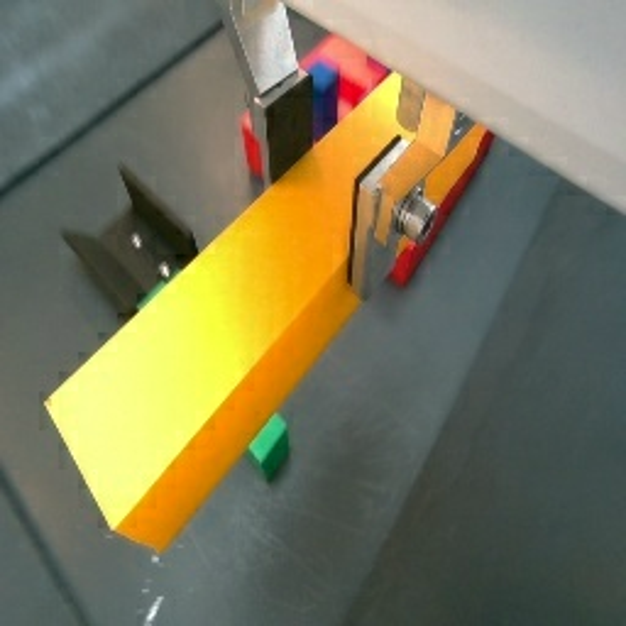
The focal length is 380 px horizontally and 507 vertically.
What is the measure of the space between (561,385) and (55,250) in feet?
1.708

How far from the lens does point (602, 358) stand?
0.277 m

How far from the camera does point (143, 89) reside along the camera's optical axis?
22.40 inches

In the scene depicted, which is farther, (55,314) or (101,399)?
(55,314)

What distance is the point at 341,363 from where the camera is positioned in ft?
1.242

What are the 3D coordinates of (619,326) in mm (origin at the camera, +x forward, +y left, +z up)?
(285, -237, -8)

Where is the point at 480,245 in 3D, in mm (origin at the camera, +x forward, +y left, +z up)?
(436, -200, 58)

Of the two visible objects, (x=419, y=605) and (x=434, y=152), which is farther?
(x=419, y=605)

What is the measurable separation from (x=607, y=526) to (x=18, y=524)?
0.423 m

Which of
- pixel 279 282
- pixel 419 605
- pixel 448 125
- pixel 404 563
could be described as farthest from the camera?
pixel 404 563

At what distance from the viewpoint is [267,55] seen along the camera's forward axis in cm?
14.4

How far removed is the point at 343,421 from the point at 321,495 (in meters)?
0.054

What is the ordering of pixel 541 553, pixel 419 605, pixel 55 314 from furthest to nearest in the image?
1. pixel 55 314
2. pixel 419 605
3. pixel 541 553

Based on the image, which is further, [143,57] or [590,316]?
[143,57]

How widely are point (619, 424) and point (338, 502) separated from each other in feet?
0.667

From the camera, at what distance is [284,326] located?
5.04 inches

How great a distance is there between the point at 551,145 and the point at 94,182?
0.541m

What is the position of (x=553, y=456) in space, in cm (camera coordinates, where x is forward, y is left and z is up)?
(25.6, -16.8, -7.3)

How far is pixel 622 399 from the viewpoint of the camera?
0.819ft

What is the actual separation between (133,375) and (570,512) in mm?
254

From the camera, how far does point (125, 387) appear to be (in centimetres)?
11.6

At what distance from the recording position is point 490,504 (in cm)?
26.3

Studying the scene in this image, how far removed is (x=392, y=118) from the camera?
17.6cm
